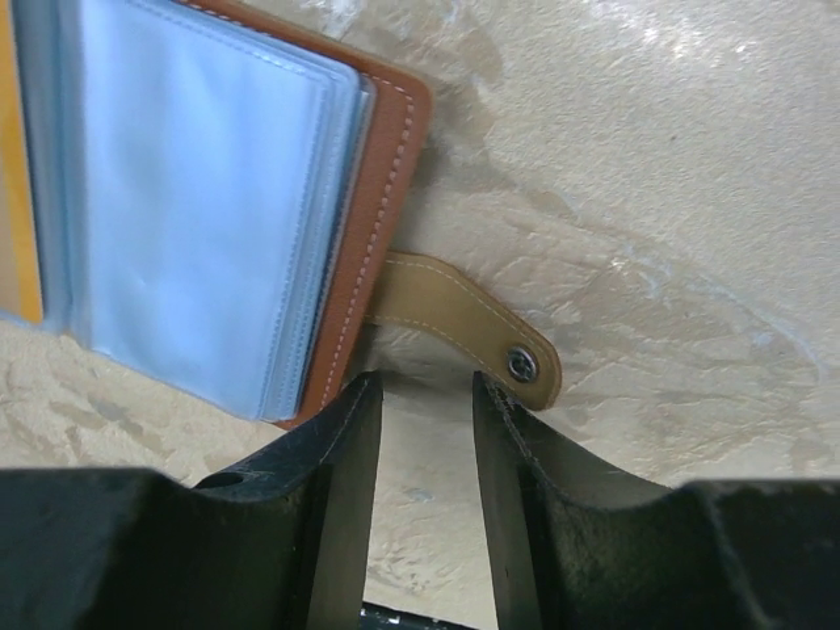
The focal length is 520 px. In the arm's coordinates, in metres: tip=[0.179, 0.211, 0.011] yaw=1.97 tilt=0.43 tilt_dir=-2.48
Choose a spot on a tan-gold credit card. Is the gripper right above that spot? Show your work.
Tan-gold credit card: pixel (21, 301)
Going straight down, the gripper lands at: (426, 379)
Gap right in the image ≈ -0.108 m
Gap up in the image ≈ 0.027 m
Image right, in the arm's axes = (cos(yaw), sin(yaw)) = (cos(1.97), sin(1.97)) = (-0.389, 0.921)
Image up, in the arm's axes = (-sin(yaw), cos(yaw)) = (-0.921, -0.389)
Move = gap right × image right + gap up × image up = -0.108 × (-0.389, 0.921) + 0.027 × (-0.921, -0.389) = (0.017, -0.110) m
New position = tip + move = (0.179, 0.211) + (0.017, -0.110) = (0.196, 0.101) m
Length of the move = √(0.017² + (-0.110)²) = 0.111 m
Lined up (within 0.02 m)? 0.111 ≥ 0.02, so no
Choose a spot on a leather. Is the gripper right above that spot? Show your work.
Leather: pixel (421, 294)
Going straight down, the gripper lands at: (426, 379)
Gap right in the image ≈ -0.001 m
Gap up in the image ≈ 0.030 m
Image right, in the arm's axes = (cos(yaw), sin(yaw)) = (cos(1.97), sin(1.97)) = (-0.389, 0.921)
Image up, in the arm's axes = (-sin(yaw), cos(yaw)) = (-0.921, -0.389)
Move = gap right × image right + gap up × image up = -0.001 × (-0.389, 0.921) + 0.030 × (-0.921, -0.389) = (-0.027, -0.013) m
New position = tip + move = (0.179, 0.211) + (-0.027, -0.013) = (0.152, 0.198) m
Length of the move = √((-0.027)² + (-0.013)²) = 0.030 m
Lined up (within 0.02 m)? 0.030 ≥ 0.02, so no
